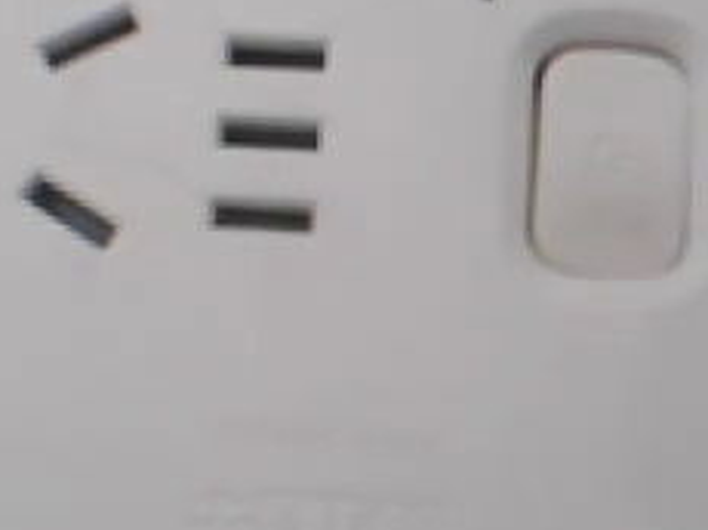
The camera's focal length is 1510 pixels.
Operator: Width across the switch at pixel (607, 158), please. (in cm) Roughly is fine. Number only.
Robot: 1
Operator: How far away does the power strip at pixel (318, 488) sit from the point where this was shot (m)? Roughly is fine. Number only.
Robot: 0.10
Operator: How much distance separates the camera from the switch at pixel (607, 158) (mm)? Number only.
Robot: 110
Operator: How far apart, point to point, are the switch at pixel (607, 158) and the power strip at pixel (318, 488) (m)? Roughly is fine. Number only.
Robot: 0.03
